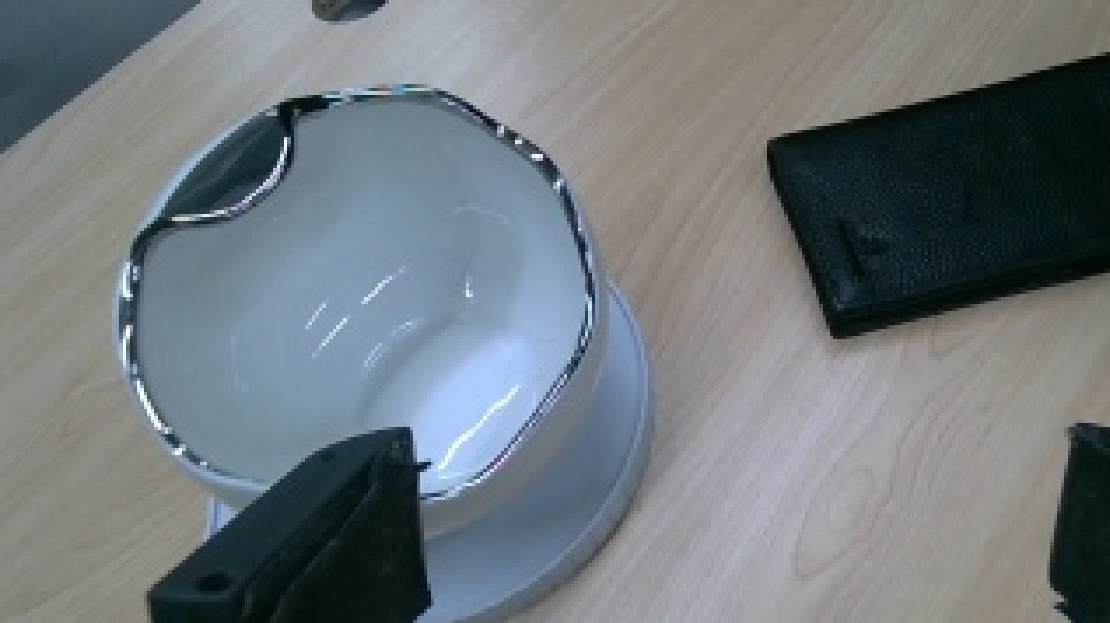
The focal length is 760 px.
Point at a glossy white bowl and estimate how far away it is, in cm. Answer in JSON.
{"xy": [362, 274], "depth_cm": 25.9}
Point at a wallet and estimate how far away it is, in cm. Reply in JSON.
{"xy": [1101, 166], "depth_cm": 28.9}
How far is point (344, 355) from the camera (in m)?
0.271
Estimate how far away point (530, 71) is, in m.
0.374
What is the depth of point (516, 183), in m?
0.236
